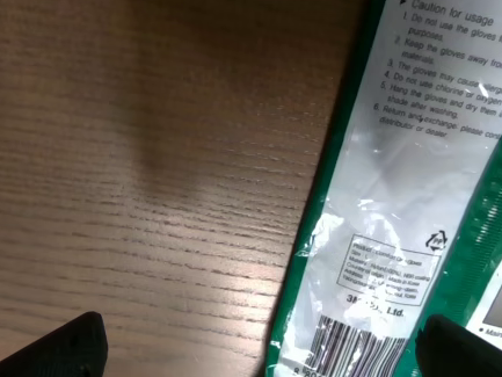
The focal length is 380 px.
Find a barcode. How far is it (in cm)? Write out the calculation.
Location: (354, 357)
Edges: (311, 343), (394, 367)
Apparent size = sqrt((394 - 311)**2 + (367 - 343)**2) = 86 px
Actual size ~ 3.6 cm
Depth = focal length * actual size / apparent size = 380 * 3.6 / 86 = 15.9 cm
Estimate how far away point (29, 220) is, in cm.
14.5
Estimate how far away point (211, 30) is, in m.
0.12
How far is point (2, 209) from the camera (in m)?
0.14
